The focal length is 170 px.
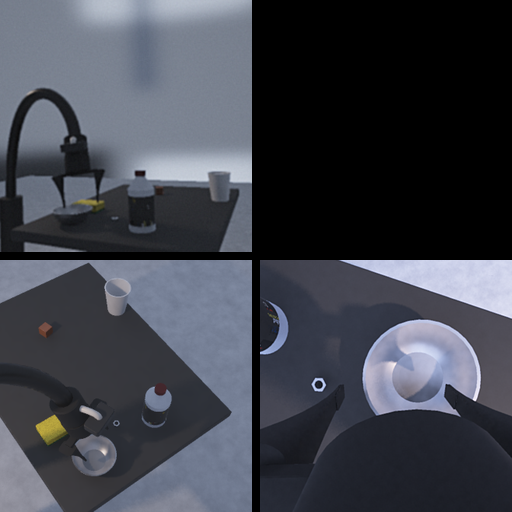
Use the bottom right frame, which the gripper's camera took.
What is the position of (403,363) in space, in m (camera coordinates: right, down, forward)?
(0.021, -0.027, 0.197)

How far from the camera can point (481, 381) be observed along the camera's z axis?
0.19 m

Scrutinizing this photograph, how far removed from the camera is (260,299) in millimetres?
184

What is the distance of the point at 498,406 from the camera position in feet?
0.63

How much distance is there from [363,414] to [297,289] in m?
0.18

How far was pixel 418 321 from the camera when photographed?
15.6cm

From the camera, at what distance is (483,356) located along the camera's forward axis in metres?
0.19

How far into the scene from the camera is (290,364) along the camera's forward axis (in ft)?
0.72

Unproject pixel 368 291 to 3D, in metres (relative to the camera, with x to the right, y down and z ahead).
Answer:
(-0.021, -0.117, 0.199)

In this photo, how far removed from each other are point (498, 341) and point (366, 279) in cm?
17.4

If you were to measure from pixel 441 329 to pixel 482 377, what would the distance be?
0.08 m

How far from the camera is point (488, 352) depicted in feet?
0.61

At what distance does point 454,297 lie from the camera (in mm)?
772

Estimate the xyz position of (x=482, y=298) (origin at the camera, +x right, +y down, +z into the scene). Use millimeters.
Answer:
(459, -417, 757)

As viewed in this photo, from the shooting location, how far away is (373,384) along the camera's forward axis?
181 mm
